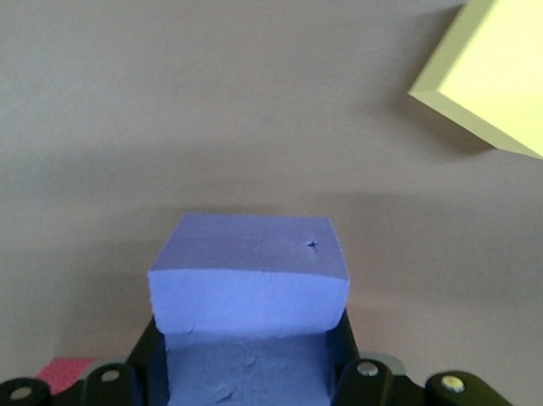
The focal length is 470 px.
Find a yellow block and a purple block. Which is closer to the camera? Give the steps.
Yellow block: at (524, 62), depth: about 20.0 cm
Purple block: at (228, 274), depth: about 13.5 cm
Comparison: 13.5 < 20.0
Closer to the camera: purple block
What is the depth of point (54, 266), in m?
0.29
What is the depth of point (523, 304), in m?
0.28
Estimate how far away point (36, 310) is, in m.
0.30
